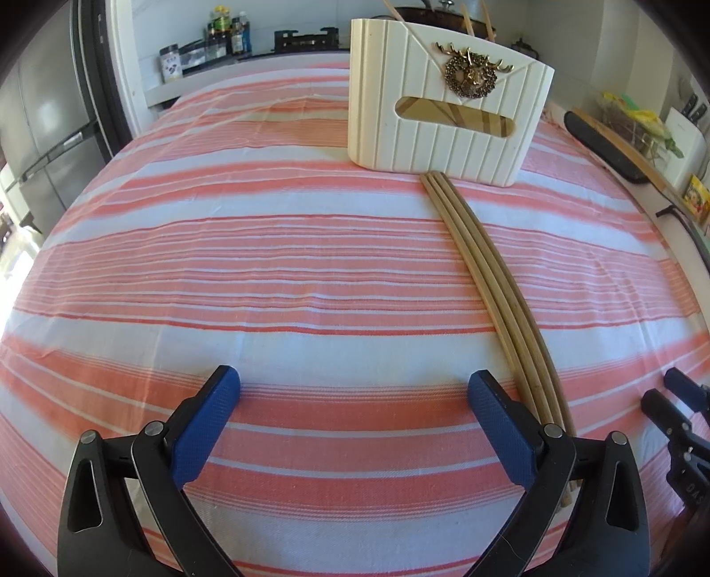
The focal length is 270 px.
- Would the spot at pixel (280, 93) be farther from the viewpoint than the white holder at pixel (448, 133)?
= Yes.
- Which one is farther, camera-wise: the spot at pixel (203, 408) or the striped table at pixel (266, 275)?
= striped table at pixel (266, 275)
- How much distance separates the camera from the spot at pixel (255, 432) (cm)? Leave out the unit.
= 9.6
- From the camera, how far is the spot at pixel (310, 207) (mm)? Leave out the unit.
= 172
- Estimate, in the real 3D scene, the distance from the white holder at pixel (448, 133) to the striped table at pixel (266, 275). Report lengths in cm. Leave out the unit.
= 16.4
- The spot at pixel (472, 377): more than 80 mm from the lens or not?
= Yes.
